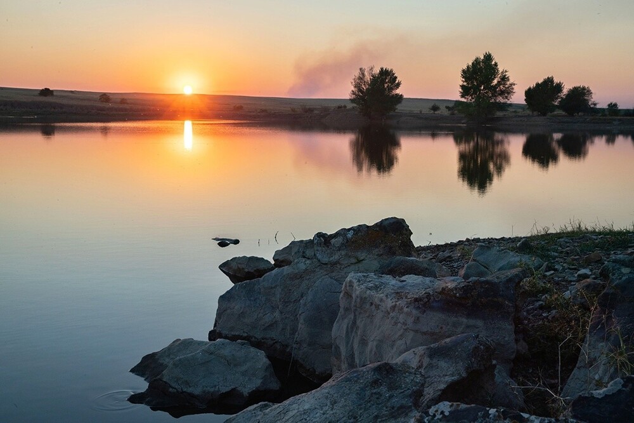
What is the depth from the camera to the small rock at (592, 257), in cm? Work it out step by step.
Edges: (582, 260), (602, 256)
Actual span parallel to the image plane ~ 26.8 cm
Span in the image = sqrt((602 - 582)**2 + (260 - 256)**2) = 20 px
Focal length ~ 630 px
Distance = focal length * actual span / span in the image = 630 * 26.8 / 20 = 844.2 cm
